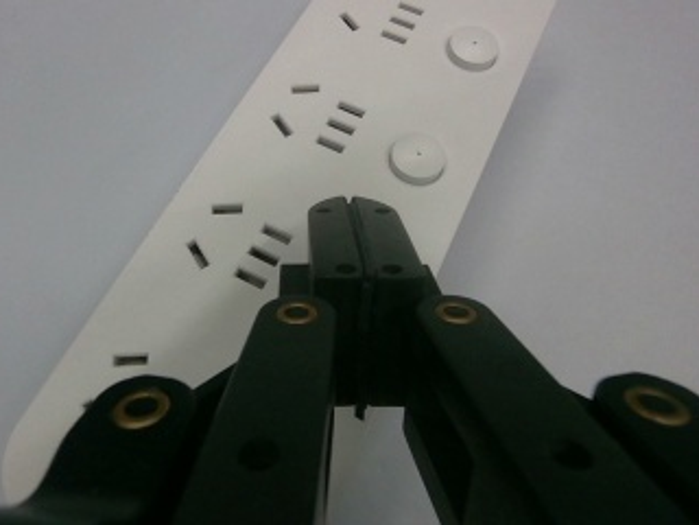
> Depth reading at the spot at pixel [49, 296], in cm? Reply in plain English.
The distance between the lens and the spot at pixel [49, 296] is 14 cm.
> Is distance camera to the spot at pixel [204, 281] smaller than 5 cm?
No.
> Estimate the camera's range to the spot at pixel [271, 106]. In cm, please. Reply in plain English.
The range from the camera to the spot at pixel [271, 106] is 13 cm.
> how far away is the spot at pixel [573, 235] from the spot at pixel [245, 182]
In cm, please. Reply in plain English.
Taking depth into account, the spot at pixel [245, 182] and the spot at pixel [573, 235] are 11 cm apart.
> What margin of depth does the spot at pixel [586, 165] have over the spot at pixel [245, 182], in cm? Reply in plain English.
The spot at pixel [586, 165] is farther from the camera than the spot at pixel [245, 182] by 5 cm.
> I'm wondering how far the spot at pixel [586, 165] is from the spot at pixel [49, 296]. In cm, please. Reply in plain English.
The distance from the spot at pixel [49, 296] to the spot at pixel [586, 165] is 18 cm.
